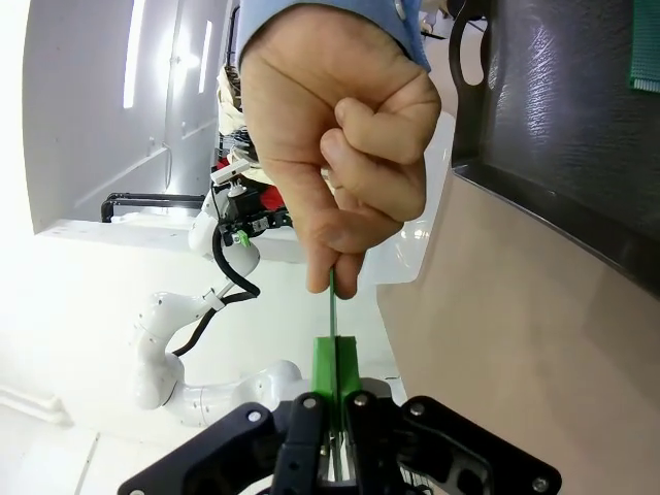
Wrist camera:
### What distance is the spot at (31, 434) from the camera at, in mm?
I'd estimate 2229 mm.

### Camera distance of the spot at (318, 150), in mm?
Roughly 179 mm.

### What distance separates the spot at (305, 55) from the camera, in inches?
It's 6 in away.

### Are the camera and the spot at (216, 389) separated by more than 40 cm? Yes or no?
yes

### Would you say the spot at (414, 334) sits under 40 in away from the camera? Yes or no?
yes

